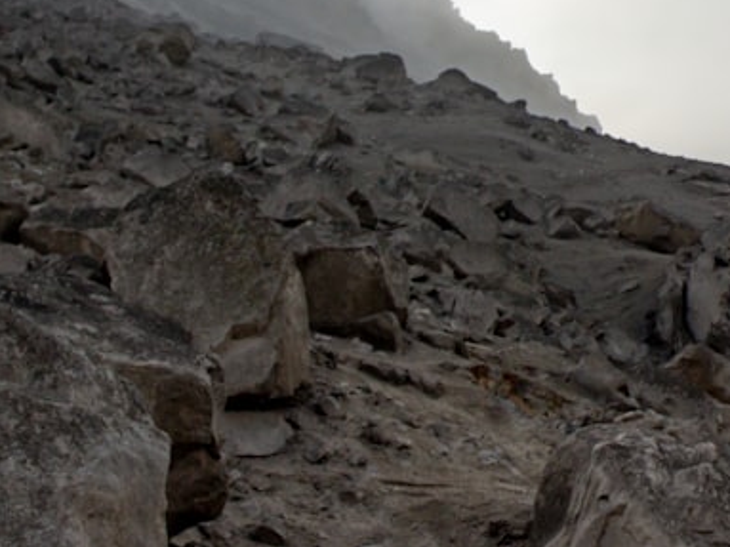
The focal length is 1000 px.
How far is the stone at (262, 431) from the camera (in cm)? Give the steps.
Edges: (219, 434), (295, 434)
Real span ≈ 31.2 cm
Span in the image = 295 − 219 = 76 px
Depth = focal length × real span ÷ span in the image = 1000 × 31.2 ÷ 76 = 410.5 cm
